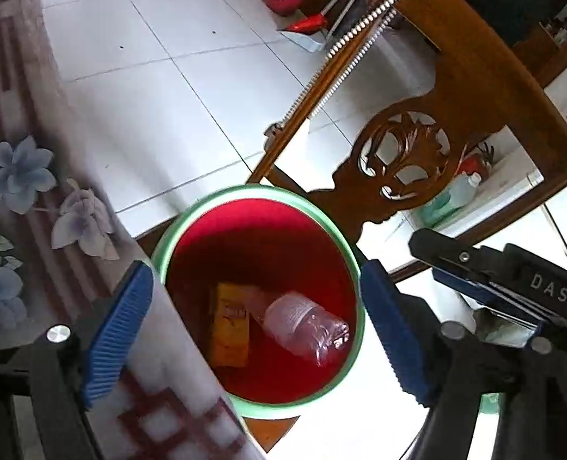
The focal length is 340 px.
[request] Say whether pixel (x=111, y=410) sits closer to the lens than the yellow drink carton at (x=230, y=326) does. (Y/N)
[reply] Y
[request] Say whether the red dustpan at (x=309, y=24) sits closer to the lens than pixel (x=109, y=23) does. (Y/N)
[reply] N
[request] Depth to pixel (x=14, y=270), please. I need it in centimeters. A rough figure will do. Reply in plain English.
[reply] The distance between the lens and pixel (x=14, y=270) is 17 centimeters.
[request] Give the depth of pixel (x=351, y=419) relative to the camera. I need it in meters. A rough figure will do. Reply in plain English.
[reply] The depth of pixel (x=351, y=419) is 1.06 meters.
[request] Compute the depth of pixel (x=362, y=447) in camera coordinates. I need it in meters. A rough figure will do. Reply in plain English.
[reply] Pixel (x=362, y=447) sits 1.03 meters from the camera.
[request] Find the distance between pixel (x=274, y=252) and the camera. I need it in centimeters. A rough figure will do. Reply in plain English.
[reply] Pixel (x=274, y=252) lies at roughly 46 centimeters from the camera.
